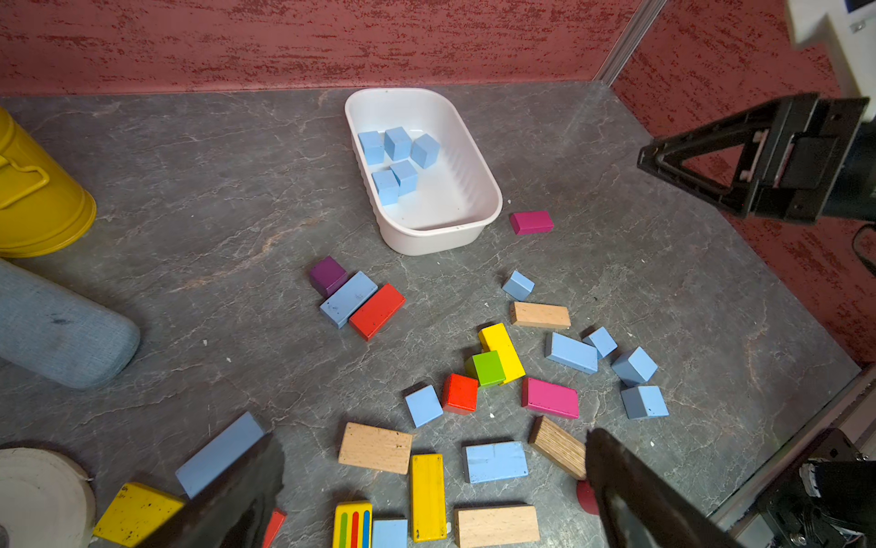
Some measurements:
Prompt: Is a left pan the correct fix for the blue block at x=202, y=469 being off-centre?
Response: yes

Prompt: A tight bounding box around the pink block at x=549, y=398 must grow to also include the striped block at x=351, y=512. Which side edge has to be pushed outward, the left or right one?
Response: left

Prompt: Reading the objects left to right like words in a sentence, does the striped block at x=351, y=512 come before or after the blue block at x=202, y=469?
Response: after

